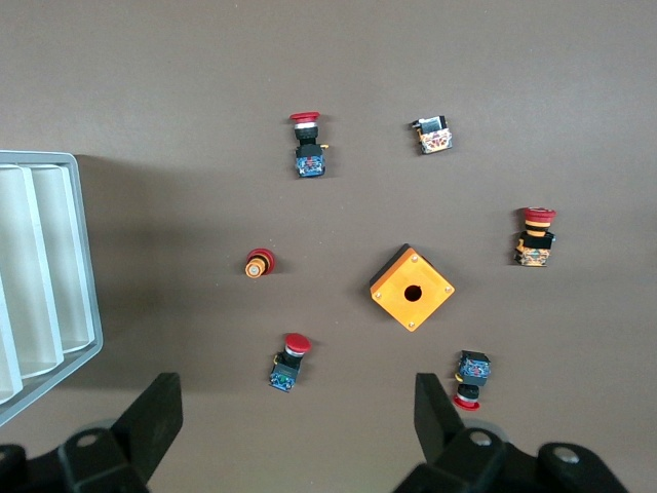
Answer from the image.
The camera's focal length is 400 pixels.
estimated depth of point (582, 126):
50.2 cm
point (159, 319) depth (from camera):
57.9 cm
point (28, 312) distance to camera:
47.6 cm
